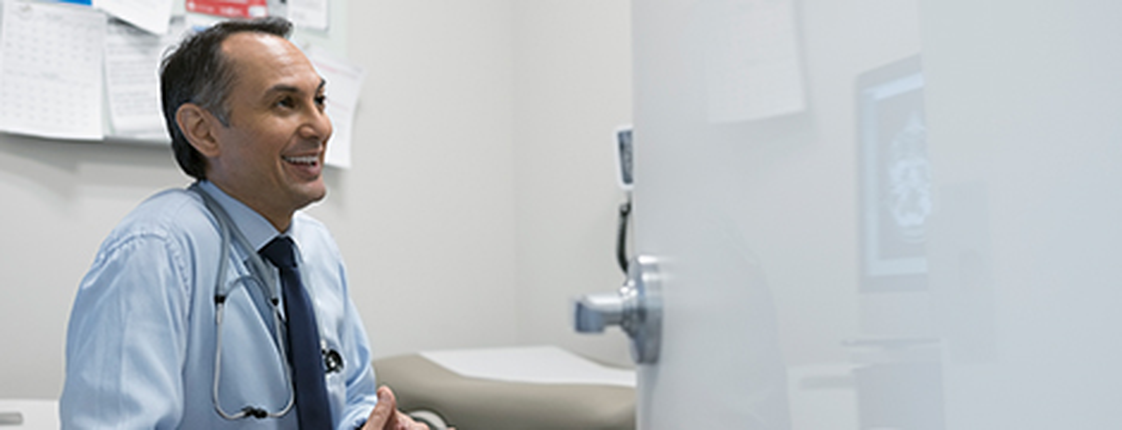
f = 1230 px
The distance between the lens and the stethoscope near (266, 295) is 1891 millimeters.
